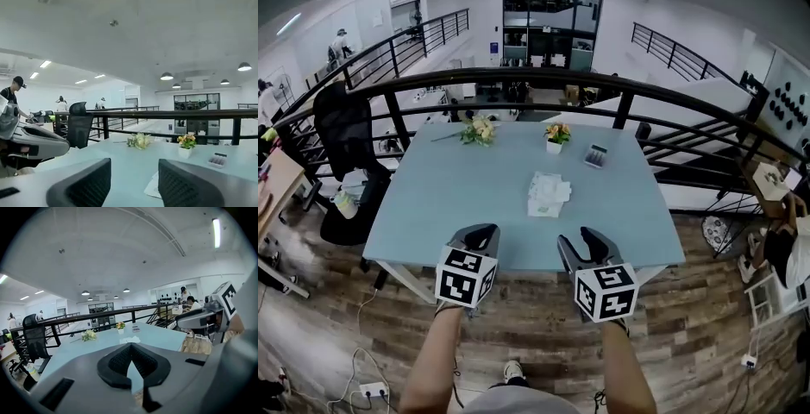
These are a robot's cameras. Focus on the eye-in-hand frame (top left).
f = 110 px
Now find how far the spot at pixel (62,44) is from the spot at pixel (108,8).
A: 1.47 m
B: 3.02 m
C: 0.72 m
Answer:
A
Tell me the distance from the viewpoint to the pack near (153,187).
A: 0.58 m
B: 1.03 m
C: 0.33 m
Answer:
C
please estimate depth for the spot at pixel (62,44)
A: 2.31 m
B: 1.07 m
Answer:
A
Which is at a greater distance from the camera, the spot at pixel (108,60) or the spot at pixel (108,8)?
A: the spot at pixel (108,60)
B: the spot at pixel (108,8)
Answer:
A
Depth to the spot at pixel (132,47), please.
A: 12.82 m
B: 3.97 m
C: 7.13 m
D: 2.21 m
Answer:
B
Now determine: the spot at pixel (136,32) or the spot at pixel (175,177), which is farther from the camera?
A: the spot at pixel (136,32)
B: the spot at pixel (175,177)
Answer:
A
